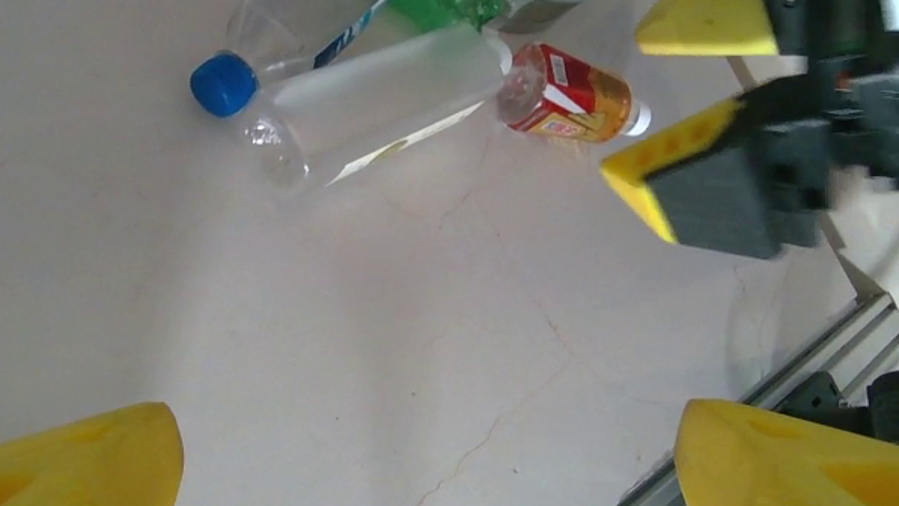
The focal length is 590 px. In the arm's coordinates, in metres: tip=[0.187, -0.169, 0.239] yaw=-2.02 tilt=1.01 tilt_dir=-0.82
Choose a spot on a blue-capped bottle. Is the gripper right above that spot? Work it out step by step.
Blue-capped bottle: at (298, 23)
Where the gripper would land: (183, 481)
Error right in the image ≈ 0.018 m
Error up in the image ≈ 0.244 m
Image right, in the arm's axes = (cos(yaw), sin(yaw)) = (cos(-2.02), sin(-2.02)) = (-0.434, -0.901)
Image up, in the arm's axes = (-sin(yaw), cos(yaw)) = (0.901, -0.434)
Move = error right * image right + error up * image up = 0.018 * (-0.434, -0.901) + 0.244 * (0.901, -0.434) = (0.212, -0.122) m
Goal = tip + move = (0.187, -0.169) + (0.212, -0.122) = (0.399, -0.291) m
Distance to move = sqrt(0.212^2 + (-0.122)^2) = 0.245 m
Lined up (within 0.02 m)? 0.245 >= 0.02, so no
